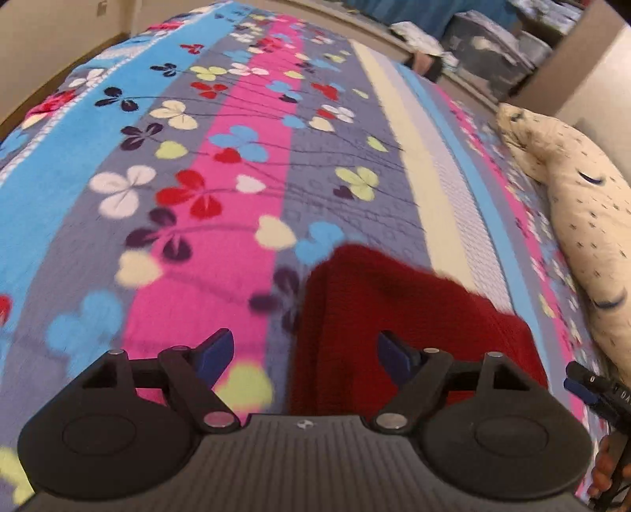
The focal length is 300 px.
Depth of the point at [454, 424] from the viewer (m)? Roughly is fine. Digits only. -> 0.05
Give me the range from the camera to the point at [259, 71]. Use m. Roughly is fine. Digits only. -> 0.48
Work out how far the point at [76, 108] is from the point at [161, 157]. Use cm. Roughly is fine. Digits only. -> 17
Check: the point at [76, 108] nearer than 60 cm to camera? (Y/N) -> Y
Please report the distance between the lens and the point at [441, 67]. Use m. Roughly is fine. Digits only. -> 1.38
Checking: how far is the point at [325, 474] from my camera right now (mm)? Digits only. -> 44
